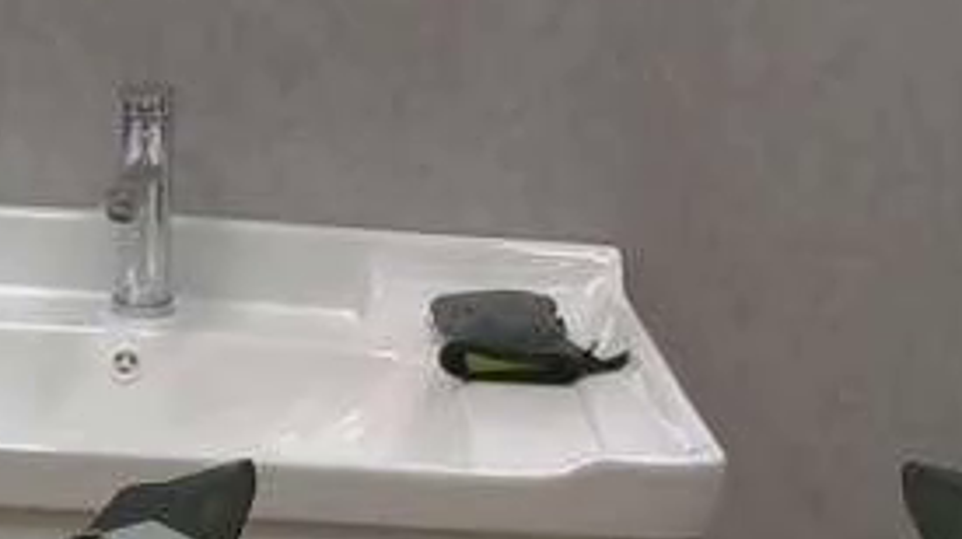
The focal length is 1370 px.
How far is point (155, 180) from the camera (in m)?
1.093
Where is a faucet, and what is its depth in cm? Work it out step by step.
Pixel: (138, 201)
Edges: (139, 85), (139, 316)
Size in pixels = 316 − 85 = 231 px
Actual size ≈ 19.1 cm
Depth = focal length × actual size / size in pixels = 1370 × 19.1 / 231 = 113.3 cm
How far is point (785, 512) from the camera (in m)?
1.268
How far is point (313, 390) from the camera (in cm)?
106.3
